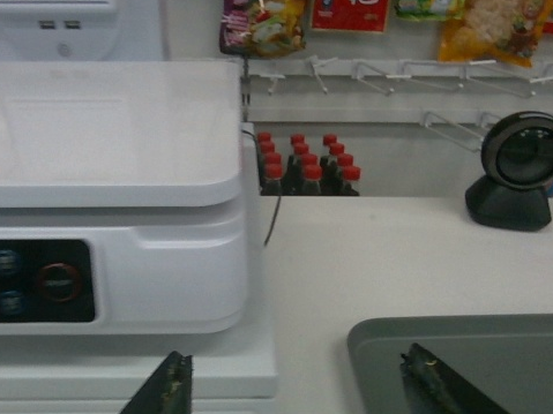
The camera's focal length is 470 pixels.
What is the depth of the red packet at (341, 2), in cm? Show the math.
Physical size: about 15.0 cm
Edge pixels: (312, 2), (388, 2)
Size in the image = 388 - 312 = 76 px
Distance = focal length * physical size / size in the image = 470 * 15.0 / 76 = 92.8 cm
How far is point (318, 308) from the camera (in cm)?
44.2
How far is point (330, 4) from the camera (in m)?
0.925
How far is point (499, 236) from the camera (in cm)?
57.1
